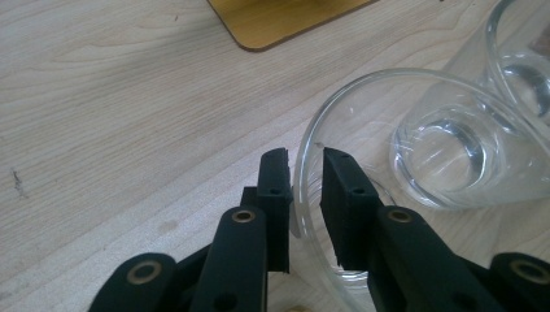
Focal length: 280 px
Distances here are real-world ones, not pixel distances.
Q: How far apart, point to point, are the point at (178,57) and the point at (27,260)?
A: 13.1 centimetres
Q: is the point at (475,226) further away than 40 centimetres from cam
A: no
Q: Check if the point at (178,57) is closer to camera than the point at (27,260).
A: no
Q: Out of the point at (507,211) and the point at (419,22), which one is the farther away?
A: the point at (419,22)
Q: Looking at this photo, what's the depth of the point at (392,30)?
A: 19.9 centimetres
Q: Can you measure the point at (419,22) to the point at (507,211)?
A: 13.9 centimetres
